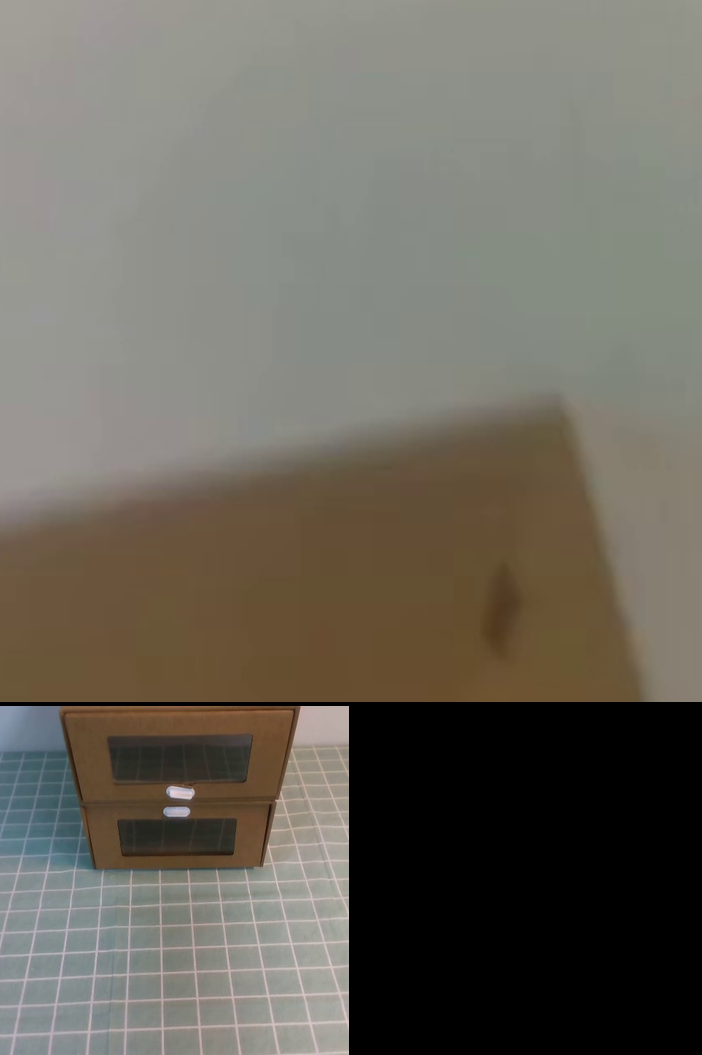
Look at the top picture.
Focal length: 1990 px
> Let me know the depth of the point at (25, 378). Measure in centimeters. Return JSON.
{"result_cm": 76.3}
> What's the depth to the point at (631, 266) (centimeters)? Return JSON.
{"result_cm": 70.3}
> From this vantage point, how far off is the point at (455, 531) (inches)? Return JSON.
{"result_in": 25.6}
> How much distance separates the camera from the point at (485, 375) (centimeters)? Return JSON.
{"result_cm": 73.3}
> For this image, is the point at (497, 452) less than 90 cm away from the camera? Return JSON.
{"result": true}
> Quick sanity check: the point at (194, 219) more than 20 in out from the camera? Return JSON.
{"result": true}
